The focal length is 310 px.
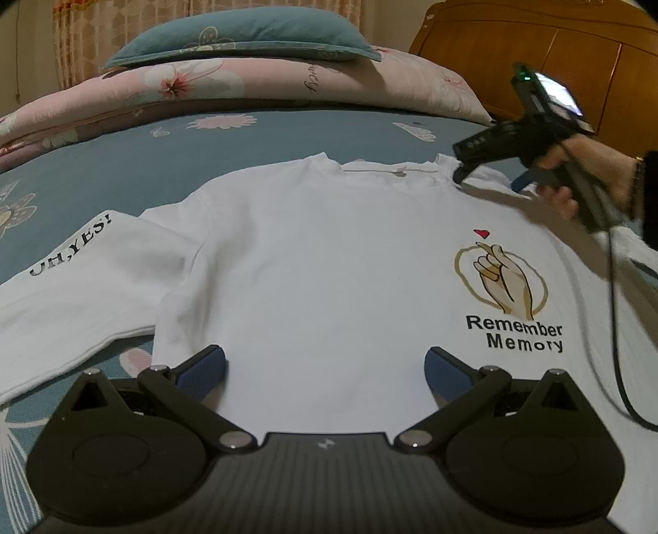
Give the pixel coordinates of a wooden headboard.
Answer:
(576, 66)

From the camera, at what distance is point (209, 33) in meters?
0.535

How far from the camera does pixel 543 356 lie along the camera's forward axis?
14.5 cm

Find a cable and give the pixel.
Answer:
(614, 329)

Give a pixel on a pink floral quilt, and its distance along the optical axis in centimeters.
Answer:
[246,86], 60.3 centimeters

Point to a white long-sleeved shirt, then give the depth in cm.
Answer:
(321, 263), 20.3 cm

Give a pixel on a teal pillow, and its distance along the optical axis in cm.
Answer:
[246, 37], 55.8 cm

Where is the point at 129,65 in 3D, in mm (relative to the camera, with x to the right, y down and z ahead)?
(-502, -543, 518)

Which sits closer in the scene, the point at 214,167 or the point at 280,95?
the point at 214,167

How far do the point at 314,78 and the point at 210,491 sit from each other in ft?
2.563

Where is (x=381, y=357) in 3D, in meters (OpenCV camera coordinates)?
(0.028, 0.040, 0.147)

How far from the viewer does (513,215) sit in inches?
11.08

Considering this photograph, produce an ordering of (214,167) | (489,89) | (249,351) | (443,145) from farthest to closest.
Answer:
1. (489,89)
2. (443,145)
3. (214,167)
4. (249,351)

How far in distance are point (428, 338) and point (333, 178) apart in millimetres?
209

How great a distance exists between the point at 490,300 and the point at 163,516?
7.96 inches

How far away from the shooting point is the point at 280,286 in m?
0.183

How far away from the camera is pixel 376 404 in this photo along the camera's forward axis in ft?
0.418

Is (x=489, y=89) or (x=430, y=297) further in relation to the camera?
(x=489, y=89)

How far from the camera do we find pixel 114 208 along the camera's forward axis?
261 mm

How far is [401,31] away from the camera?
63.21 inches

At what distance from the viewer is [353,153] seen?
40.0cm

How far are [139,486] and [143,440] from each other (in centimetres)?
1.5
